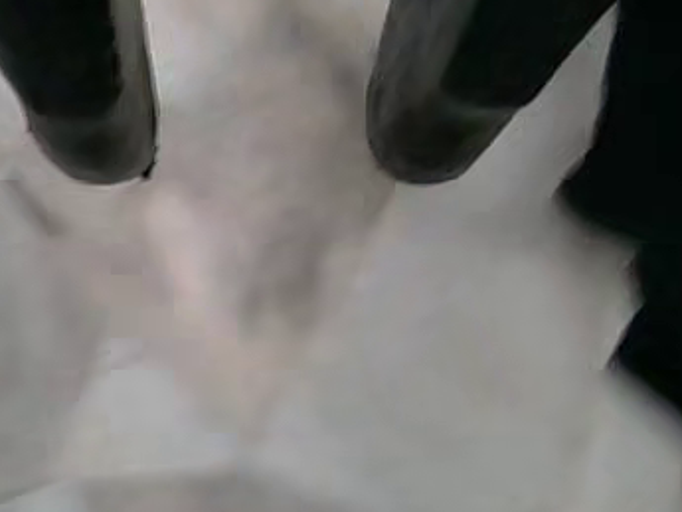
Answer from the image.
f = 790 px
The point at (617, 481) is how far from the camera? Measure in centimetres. Close to 88.1 cm.
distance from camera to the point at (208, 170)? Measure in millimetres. About 662 mm from the camera.
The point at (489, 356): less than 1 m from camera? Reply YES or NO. YES.
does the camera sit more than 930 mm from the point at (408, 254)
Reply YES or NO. NO.
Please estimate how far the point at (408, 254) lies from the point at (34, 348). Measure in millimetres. Straight line: 351 mm.
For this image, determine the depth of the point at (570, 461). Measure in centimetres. Roughly 86.6 cm from the viewpoint.
